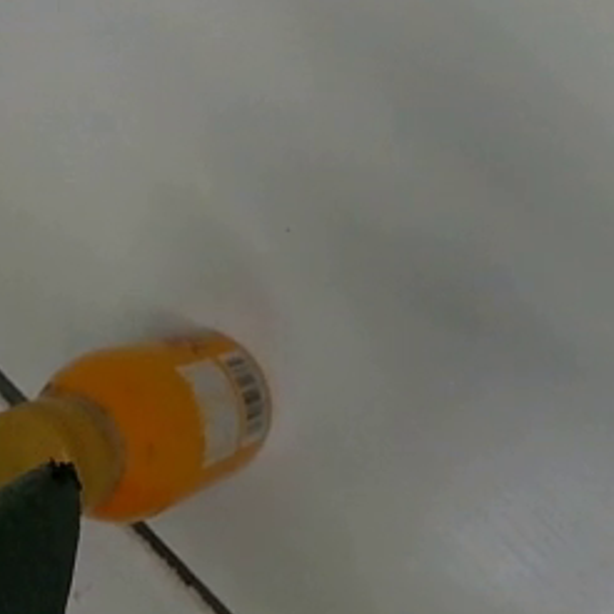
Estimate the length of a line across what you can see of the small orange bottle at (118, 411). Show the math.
Physical span ≈ 5.8 cm
Edge pixels: (107, 349), (138, 516)
Apparent span = √((138 − 107)² + (516 − 349)²) = 170 px
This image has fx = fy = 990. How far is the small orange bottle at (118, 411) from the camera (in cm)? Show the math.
Distance from the camera = focal length × physical span ÷ apparent span = 990 × 5.8 ÷ 170 = 33.8 cm
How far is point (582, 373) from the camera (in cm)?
35.5
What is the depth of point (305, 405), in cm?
39.4
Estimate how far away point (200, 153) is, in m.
0.397
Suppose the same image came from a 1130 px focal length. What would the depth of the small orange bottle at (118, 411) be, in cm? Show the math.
Distance from the camera = focal length × physical span ÷ apparent span = 1130 × 5.8 ÷ 170 = 38.6 cm
